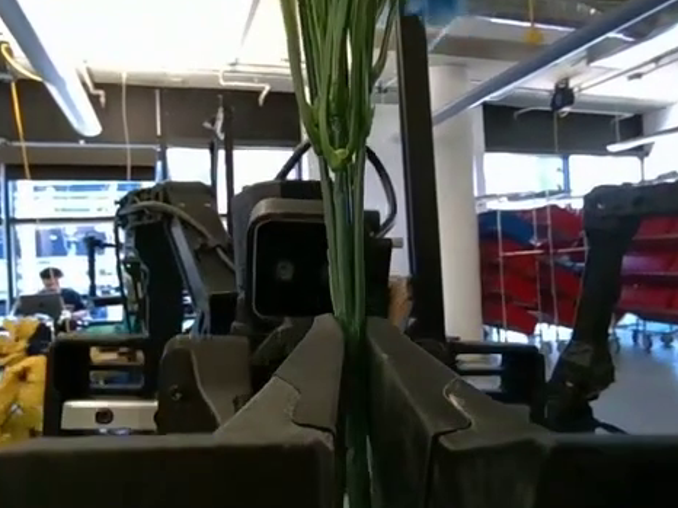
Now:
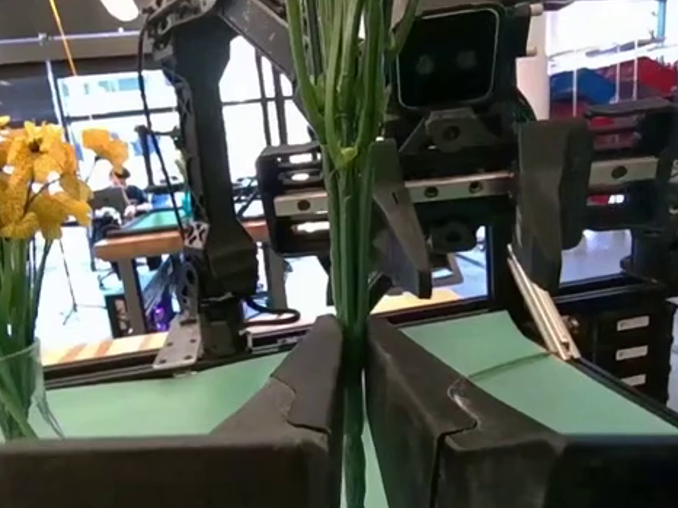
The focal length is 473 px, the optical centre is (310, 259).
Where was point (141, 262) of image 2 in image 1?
hidden
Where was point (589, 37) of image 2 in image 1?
[509, 183]
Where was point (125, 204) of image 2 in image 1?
[61, 310]
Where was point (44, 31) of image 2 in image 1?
[3, 136]
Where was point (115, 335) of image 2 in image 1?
hidden
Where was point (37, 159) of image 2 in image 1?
[23, 387]
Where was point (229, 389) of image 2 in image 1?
out of view
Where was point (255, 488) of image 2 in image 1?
on the gripper
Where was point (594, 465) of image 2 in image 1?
on the gripper
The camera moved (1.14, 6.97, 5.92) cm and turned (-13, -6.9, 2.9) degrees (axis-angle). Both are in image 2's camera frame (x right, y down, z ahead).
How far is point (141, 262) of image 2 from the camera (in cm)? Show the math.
Match in image 1: hidden, so can't triangulate
Depth by eye ≈ 191.8 cm
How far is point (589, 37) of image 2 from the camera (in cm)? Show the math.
Match in image 1: (509, 183)
Lens distortion: small
Corrected for the turn = (509, 183) rotated by (13, 6.9, -2.9) degrees = (590, 44)
Shift in y = 44 − 37 = 7 px, too small to triangulate
Depth by eye ≈ 430.2 cm
